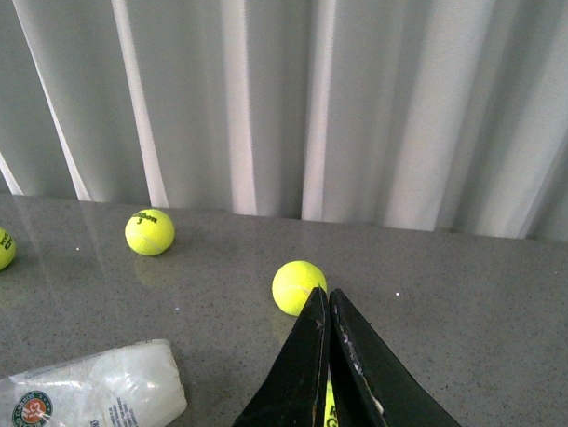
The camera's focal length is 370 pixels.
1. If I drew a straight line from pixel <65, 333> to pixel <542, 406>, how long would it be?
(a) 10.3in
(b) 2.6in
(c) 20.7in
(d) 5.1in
c
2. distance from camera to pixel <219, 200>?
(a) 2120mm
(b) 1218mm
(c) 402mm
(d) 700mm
d
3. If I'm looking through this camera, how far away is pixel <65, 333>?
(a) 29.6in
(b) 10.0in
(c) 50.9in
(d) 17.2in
d
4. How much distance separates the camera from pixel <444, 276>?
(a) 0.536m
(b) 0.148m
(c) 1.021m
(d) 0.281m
a
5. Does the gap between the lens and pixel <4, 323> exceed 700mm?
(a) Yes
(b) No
b
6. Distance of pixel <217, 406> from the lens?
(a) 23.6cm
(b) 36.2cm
b
